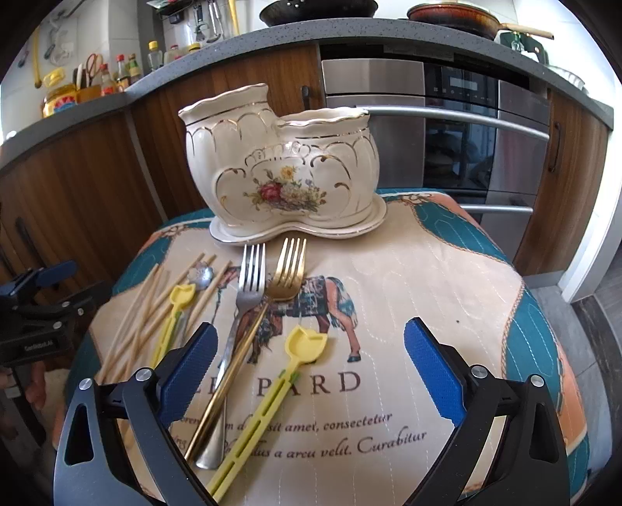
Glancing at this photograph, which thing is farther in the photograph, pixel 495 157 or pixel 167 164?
pixel 167 164

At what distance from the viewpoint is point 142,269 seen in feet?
0.769

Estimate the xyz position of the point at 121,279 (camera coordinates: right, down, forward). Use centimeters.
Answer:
(-23.4, 2.7, 22.7)

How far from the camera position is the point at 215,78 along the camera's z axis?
35.9cm

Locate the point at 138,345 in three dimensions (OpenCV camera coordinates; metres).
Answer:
(-0.147, 0.075, 0.155)

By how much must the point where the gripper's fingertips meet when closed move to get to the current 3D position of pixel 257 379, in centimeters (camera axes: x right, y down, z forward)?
(-3.5, 4.0, 0.4)

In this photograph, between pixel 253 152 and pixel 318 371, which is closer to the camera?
pixel 318 371

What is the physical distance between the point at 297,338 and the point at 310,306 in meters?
0.030

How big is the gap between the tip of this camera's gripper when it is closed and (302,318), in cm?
4.0

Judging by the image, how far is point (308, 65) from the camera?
0.344 m

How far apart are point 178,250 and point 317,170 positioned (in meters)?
0.190

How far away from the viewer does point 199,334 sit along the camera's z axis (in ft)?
0.312

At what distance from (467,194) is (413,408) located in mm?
553

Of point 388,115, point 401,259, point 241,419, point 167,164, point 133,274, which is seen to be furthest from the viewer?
point 167,164

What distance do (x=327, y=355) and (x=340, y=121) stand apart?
0.160 meters

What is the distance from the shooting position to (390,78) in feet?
1.132

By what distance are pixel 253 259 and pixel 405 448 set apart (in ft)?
0.637

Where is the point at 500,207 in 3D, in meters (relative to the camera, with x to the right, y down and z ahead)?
(0.464, -0.123, 0.444)

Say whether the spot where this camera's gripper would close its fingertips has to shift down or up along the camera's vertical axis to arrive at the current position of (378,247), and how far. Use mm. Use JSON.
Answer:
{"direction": "up", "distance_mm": 45}

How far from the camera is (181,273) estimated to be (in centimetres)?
21.9

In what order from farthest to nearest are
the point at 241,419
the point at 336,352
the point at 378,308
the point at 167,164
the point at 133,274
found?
the point at 167,164
the point at 133,274
the point at 378,308
the point at 336,352
the point at 241,419

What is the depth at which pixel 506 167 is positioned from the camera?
1.353ft

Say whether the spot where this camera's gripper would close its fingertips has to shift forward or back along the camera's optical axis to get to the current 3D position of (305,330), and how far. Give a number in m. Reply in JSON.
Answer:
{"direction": "forward", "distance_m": 0.025}

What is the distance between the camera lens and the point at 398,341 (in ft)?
0.461

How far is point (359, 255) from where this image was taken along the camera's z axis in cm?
21.0

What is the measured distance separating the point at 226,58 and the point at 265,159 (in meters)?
0.356

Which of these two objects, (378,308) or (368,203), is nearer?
(378,308)
